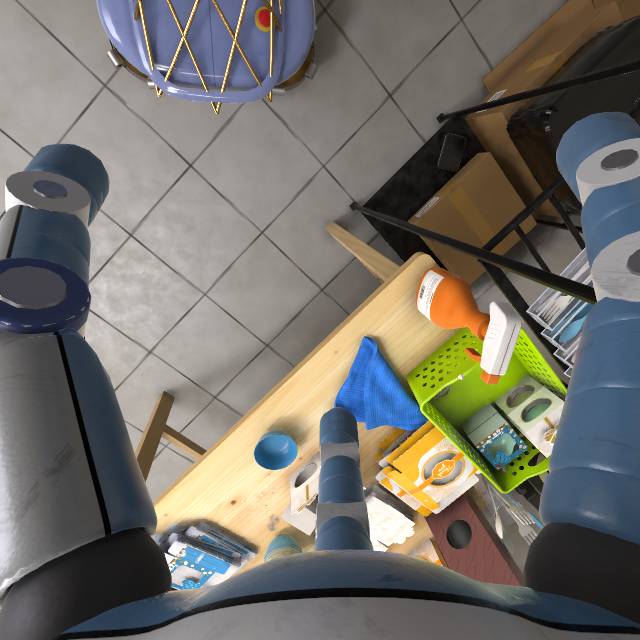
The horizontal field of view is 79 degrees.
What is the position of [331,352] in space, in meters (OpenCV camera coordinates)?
(0.020, 0.057, 0.680)

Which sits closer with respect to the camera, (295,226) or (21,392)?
(21,392)

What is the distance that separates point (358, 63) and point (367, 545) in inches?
53.87

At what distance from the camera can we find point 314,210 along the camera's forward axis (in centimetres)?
131.9

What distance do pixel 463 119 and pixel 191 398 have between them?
135.4 cm

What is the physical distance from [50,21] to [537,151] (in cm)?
135.3

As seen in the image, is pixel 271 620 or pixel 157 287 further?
pixel 157 287

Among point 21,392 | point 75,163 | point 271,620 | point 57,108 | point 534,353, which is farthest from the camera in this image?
point 57,108

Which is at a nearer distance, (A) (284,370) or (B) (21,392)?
(B) (21,392)

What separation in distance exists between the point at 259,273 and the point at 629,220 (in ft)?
4.371

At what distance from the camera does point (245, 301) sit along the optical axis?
1.397 meters

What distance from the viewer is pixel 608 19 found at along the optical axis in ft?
3.390

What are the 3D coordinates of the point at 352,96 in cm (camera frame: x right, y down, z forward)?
(10.2, -70.3, 121.1)

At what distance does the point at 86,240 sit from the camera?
8.8 centimetres

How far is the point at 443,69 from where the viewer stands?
122.4 cm

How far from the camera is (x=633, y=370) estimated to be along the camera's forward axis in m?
0.054

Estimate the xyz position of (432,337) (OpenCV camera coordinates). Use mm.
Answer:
(205, 32, 701)

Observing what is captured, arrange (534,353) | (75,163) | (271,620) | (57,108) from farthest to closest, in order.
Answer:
(57,108)
(534,353)
(75,163)
(271,620)

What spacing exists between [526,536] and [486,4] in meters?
1.468

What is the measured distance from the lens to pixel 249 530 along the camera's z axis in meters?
0.801

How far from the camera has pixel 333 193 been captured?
1.308 m

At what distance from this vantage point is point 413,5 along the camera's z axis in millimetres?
1149

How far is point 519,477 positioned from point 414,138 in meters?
1.062
